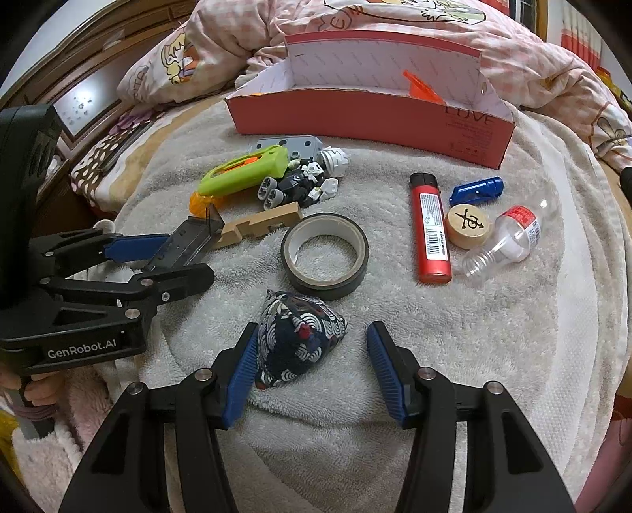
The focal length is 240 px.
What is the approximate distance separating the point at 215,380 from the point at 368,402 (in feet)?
0.223

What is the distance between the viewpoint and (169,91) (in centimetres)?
36.0

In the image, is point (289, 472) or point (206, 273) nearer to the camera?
point (289, 472)

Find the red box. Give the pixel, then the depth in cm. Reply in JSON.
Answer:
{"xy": [370, 118], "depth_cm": 17.4}

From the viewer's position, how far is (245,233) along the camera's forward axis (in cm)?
15.4

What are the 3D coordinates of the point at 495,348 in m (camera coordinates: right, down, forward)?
(0.096, 0.045, 0.098)

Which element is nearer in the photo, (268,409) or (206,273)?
(268,409)

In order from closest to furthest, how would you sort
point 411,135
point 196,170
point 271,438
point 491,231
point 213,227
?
1. point 271,438
2. point 491,231
3. point 213,227
4. point 411,135
5. point 196,170

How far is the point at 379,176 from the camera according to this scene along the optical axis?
0.545 feet

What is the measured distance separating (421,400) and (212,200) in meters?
0.178

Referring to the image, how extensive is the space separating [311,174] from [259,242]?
5.8cm

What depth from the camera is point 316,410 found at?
9.7 centimetres

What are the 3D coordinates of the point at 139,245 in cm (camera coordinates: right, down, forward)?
(-13.1, -1.4, 14.4)

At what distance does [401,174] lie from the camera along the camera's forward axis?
0.533 ft

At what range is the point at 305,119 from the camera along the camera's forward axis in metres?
0.197

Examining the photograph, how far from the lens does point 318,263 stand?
14.0 centimetres

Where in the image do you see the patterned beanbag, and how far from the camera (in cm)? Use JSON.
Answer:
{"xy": [298, 335], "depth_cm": 9.3}

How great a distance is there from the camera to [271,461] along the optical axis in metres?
0.088

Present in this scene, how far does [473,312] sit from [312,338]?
89mm
